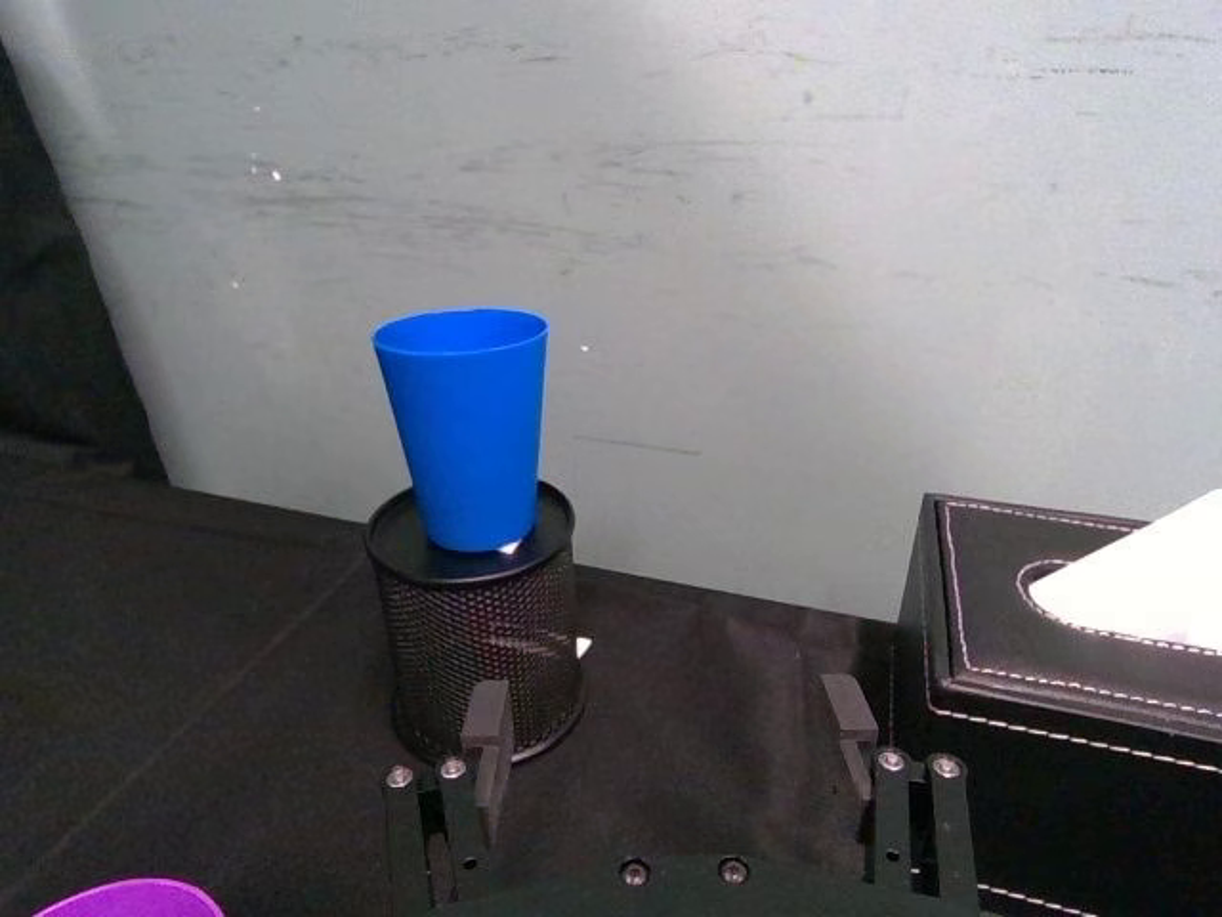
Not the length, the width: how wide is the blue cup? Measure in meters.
The blue cup: about 0.051 meters.
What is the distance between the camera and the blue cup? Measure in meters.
About 0.248 meters from the camera.
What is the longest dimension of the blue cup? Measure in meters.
0.095 meters or so.
